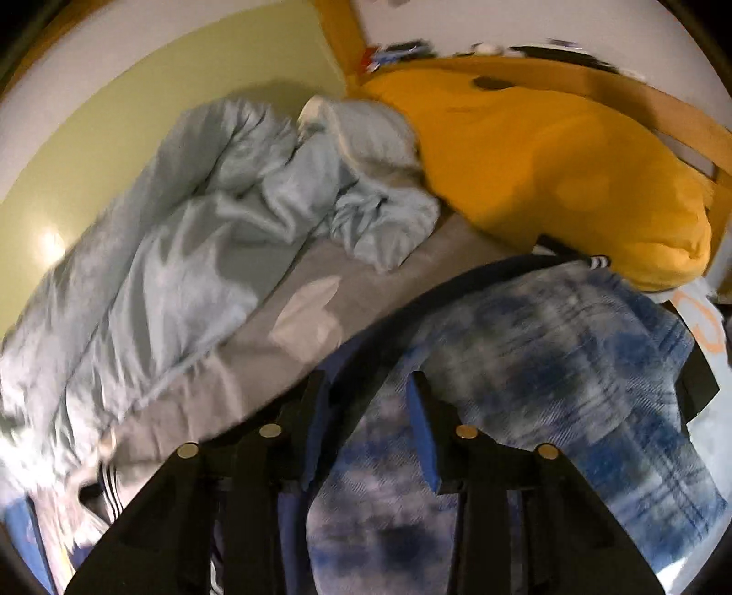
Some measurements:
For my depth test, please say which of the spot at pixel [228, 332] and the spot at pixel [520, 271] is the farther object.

The spot at pixel [228, 332] lies farther out.

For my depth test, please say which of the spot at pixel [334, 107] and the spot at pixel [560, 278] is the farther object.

The spot at pixel [334, 107] lies farther out.

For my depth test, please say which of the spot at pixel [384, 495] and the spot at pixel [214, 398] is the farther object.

The spot at pixel [214, 398] lies farther out.

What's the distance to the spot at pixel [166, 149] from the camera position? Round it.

Depth: 35 centimeters.

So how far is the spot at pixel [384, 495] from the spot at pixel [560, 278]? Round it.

roughly 13 centimeters

